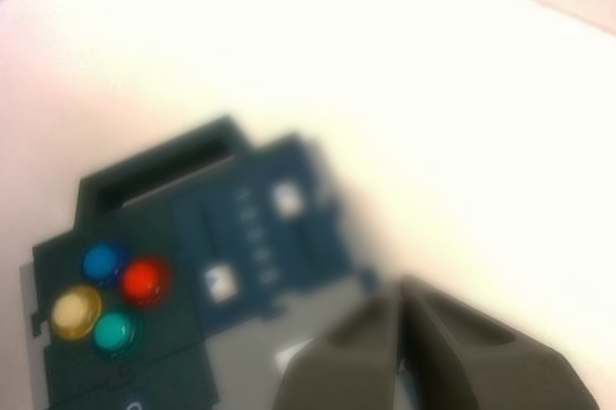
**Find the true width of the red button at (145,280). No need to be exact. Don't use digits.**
Three centimetres.

